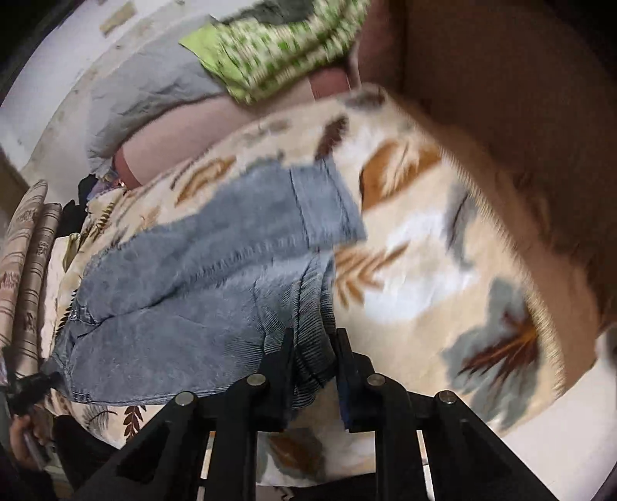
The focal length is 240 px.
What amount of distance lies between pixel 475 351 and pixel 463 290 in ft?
0.203

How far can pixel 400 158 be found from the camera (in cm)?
32.1

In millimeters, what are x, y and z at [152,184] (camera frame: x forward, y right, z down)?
(551, -481, -258)

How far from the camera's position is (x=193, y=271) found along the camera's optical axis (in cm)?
23.3

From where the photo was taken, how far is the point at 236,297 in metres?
0.211

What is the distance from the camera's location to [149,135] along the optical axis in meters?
0.507

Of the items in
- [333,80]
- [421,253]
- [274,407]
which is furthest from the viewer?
[333,80]

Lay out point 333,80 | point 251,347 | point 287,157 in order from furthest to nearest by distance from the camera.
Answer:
point 333,80 → point 287,157 → point 251,347

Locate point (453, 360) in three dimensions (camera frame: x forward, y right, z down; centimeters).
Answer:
(17.5, 12.4, 7.9)

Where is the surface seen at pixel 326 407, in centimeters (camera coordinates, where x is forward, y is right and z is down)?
(18.2, 1.0, 11.8)

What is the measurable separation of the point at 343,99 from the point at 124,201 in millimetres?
740

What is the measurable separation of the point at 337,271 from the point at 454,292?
0.124m

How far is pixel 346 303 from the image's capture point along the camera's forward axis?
0.751ft

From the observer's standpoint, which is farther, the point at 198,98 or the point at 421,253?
the point at 198,98

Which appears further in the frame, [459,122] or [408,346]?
[459,122]

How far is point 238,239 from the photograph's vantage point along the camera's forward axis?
23.8 centimetres

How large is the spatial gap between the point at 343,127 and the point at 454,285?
364 millimetres

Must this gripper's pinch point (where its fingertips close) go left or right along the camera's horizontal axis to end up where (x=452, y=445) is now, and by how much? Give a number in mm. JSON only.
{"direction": "right", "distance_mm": 34}

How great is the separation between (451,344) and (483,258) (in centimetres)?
10.5

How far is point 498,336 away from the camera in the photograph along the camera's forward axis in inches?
6.70

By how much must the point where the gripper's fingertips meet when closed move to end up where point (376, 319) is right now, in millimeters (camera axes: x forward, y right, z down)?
(85, 57, 9)

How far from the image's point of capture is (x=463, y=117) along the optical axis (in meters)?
0.318

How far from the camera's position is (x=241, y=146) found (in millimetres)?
479

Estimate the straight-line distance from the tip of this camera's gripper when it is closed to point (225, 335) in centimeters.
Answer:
10.3

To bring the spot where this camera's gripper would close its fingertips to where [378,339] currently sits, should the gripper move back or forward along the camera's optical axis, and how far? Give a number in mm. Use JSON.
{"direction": "forward", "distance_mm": 75}

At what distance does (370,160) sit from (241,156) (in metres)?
0.277

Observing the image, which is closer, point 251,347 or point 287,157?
point 251,347
